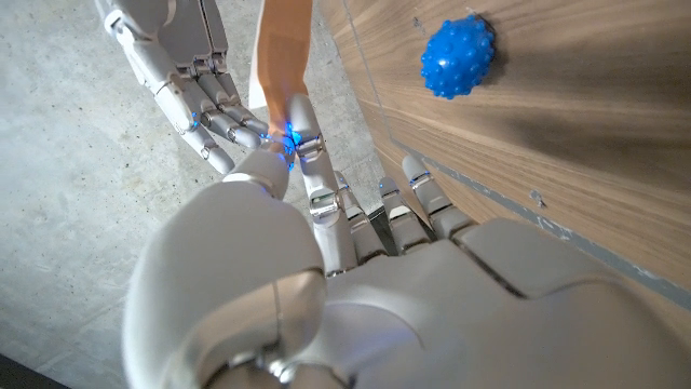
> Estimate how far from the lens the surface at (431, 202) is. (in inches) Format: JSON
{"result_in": 5.4}
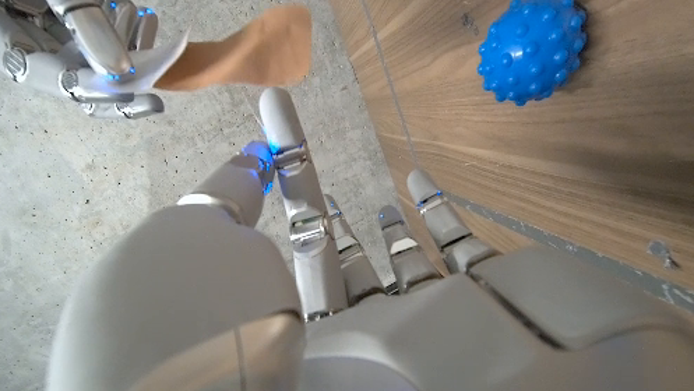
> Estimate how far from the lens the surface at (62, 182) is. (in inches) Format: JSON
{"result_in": 27.4}
